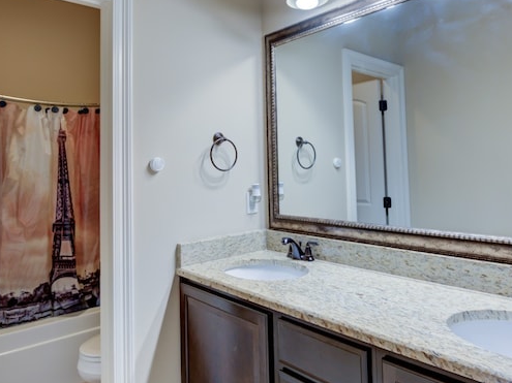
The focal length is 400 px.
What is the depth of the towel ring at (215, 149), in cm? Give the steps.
Opposite edges: (221, 132), (221, 173)
True span ≈ 20.4 cm
Span in pixels = 173 - 132 = 41 px
Distance = focal length * true span / span in pixels = 400 * 20.4 / 41 = 199.0 cm
